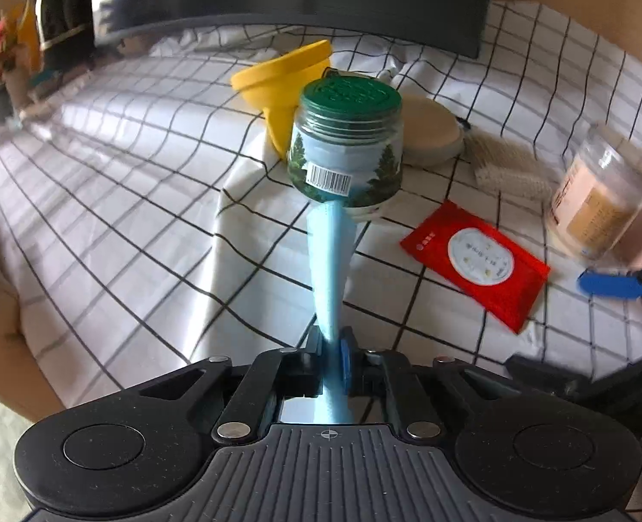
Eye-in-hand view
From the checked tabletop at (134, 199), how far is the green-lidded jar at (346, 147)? About 188 millimeters
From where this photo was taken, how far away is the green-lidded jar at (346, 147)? About 181 millimeters
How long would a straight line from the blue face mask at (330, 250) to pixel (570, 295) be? About 185 millimeters
